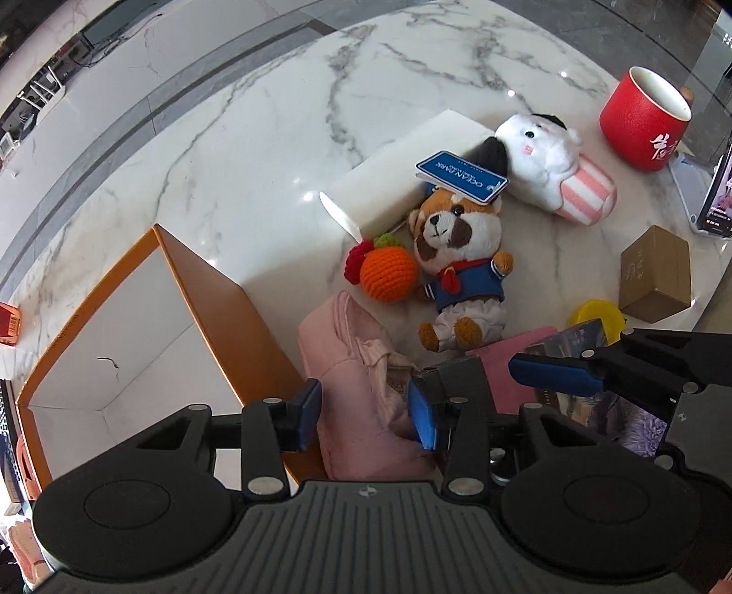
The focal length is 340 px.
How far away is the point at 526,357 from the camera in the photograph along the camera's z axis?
16.9 centimetres

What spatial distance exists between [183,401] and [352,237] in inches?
8.10

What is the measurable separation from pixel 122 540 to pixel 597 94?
0.533 meters

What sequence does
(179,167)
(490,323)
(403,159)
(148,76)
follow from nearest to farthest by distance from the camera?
(490,323) → (403,159) → (179,167) → (148,76)

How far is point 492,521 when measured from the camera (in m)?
0.050

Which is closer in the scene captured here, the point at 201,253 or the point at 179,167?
the point at 201,253

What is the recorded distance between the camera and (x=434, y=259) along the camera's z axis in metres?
0.227

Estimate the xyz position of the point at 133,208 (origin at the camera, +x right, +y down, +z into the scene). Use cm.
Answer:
(-28.6, -11.9, 33.8)

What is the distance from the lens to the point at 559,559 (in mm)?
36

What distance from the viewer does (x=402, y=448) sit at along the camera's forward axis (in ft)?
0.459

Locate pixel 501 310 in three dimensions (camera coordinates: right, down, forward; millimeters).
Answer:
(87, 3, 210)

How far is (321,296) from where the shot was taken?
273 millimetres

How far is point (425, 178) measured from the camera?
23.1 centimetres

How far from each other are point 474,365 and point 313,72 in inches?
15.74

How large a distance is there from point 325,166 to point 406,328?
17.4cm

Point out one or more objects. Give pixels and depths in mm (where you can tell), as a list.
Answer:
- orange crocheted ball [389,272]: 229 mm
- flat pink book [506,386]
- soft pink fabric pouch [362,389]: 154 mm
- orange-rimmed white cardboard box [137,329]: 228 mm
- blue sailor suit [460,270]: 218 mm
- dark grey rectangular box [462,379]: 162 mm

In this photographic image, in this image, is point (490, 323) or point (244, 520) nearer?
point (244, 520)

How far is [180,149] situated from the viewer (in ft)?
1.159
